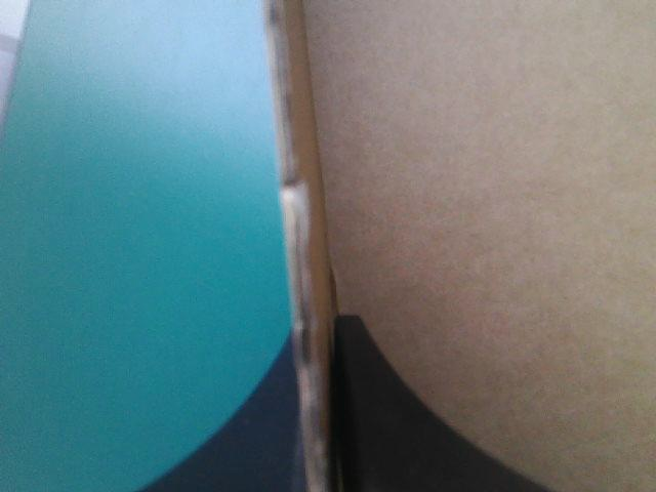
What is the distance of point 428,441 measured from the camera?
69mm

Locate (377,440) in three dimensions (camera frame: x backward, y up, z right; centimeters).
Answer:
(-6.9, -3.0, 0.7)

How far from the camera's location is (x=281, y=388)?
3.32 inches

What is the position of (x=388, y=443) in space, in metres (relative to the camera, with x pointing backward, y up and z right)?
(-0.068, -0.030, 0.009)

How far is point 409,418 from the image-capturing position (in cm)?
7.5

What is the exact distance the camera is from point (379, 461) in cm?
6.4

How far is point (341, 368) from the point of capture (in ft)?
0.31

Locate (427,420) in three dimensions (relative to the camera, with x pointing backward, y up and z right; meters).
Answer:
(-0.075, -0.029, 0.015)

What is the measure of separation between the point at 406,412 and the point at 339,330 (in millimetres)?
31

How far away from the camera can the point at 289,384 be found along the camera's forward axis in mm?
85

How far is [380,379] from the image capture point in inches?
3.43

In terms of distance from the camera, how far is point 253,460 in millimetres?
64

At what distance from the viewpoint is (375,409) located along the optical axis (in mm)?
78
